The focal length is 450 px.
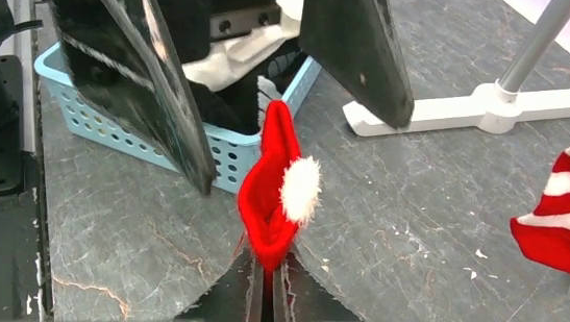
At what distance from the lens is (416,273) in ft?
1.237

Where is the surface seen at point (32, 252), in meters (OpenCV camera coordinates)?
(-0.199, 0.072, 0.344)

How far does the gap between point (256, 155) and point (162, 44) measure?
23.4cm

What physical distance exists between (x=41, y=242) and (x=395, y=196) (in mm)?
316

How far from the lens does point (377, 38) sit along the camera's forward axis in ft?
0.549

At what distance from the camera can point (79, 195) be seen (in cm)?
39.0

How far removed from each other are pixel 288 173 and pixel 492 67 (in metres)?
0.578

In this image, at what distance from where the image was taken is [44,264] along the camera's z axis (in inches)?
13.60

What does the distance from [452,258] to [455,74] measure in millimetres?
289

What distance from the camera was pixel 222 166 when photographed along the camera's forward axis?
384 millimetres

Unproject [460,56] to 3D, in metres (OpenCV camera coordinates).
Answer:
(0.237, -0.140, 0.625)

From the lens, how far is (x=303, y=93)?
18.97 inches

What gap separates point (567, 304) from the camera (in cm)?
37.4

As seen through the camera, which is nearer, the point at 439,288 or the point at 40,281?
the point at 40,281

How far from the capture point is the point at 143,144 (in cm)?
40.8

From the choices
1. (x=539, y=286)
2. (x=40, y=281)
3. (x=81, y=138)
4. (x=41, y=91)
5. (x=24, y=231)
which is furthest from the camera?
(x=41, y=91)

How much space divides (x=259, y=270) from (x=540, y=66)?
0.656 metres

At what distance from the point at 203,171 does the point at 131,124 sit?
1.84 inches

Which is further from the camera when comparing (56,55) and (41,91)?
(41,91)

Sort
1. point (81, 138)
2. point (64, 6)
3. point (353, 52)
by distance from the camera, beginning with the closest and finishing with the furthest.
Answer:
point (64, 6) → point (353, 52) → point (81, 138)

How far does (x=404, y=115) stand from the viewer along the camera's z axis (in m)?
0.168

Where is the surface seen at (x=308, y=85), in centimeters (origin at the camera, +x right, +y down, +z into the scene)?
(2.6, -8.2, 50.6)
